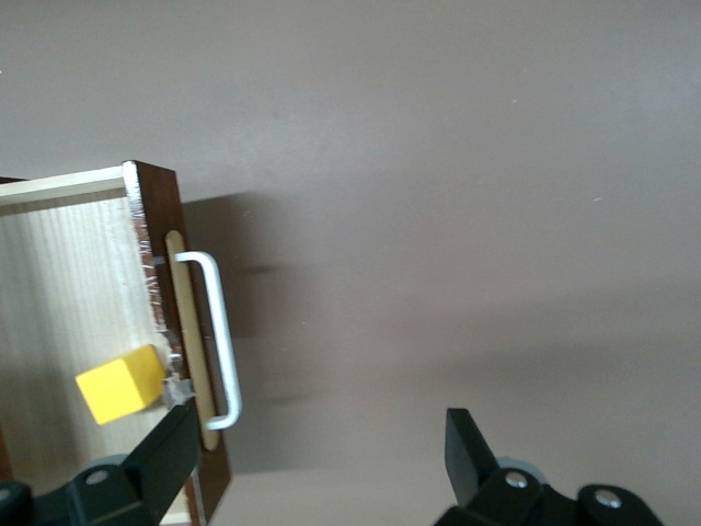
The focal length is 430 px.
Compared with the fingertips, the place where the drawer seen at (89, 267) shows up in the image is higher.
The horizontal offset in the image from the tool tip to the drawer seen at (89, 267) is 25 cm to the left.
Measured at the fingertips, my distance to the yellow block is 29 cm.
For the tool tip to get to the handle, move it 11 cm to the left, 2 cm up and 22 cm forward.
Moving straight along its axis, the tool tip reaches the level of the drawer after 26 cm.
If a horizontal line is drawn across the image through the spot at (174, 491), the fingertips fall above it.
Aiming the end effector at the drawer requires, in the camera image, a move up.
